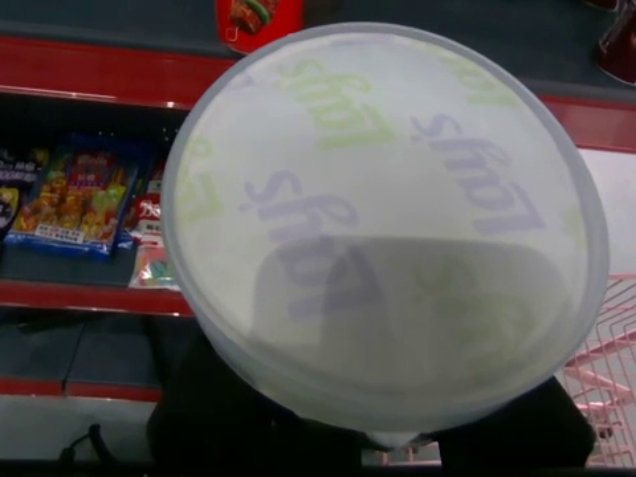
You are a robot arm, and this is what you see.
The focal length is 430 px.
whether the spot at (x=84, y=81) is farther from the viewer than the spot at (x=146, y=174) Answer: no
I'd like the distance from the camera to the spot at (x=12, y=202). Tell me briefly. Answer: The depth of the spot at (x=12, y=202) is 27.8 in.
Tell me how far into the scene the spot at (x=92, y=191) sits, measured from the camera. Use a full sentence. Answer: The z-distance from the camera to the spot at (x=92, y=191) is 28.3 in.
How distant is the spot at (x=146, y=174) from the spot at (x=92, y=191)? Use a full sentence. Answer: The distance of the spot at (x=92, y=191) from the spot at (x=146, y=174) is about 3.7 in.
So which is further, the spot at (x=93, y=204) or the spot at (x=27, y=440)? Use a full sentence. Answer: Looking at the spot at (x=93, y=204) and the spot at (x=27, y=440), the one further back is the spot at (x=27, y=440).
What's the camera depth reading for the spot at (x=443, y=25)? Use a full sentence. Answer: The image puts the spot at (x=443, y=25) at a depth of 15.5 in.
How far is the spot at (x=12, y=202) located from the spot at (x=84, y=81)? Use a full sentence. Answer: The spot at (x=84, y=81) lies at a distance from the spot at (x=12, y=202) of about 20.1 in.
